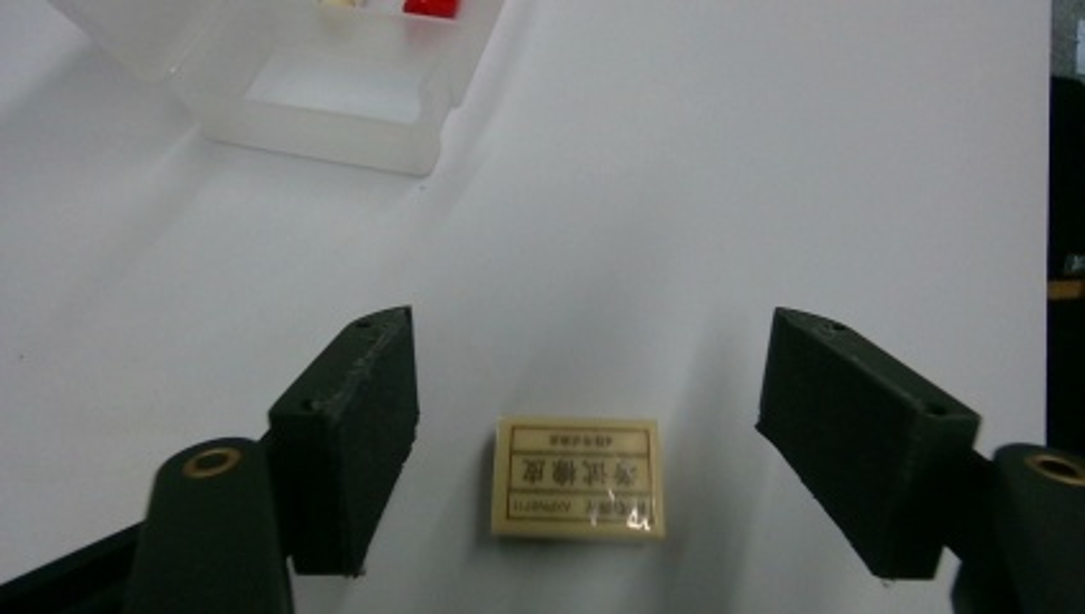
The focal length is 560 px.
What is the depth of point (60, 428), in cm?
12.8
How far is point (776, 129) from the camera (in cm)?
16.5
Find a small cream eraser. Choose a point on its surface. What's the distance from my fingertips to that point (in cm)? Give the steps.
Where the fingertips would meet: pixel (590, 344), depth ≈ 11.4 cm
Small cream eraser: pixel (577, 474), depth ≈ 10.8 cm
Ahead = object depth − fingertip depth = 10.8 − 11.4 = -0.6 cm
Right of the fingertips ≈ -0.3 cm
Down from the fingertips ≈ 2.5 cm
Distance = √(ahead² + right² + down²) = √((-0.6)² + (-0.3)² + 2.5²) = 2.6 cm
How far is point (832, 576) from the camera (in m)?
0.110
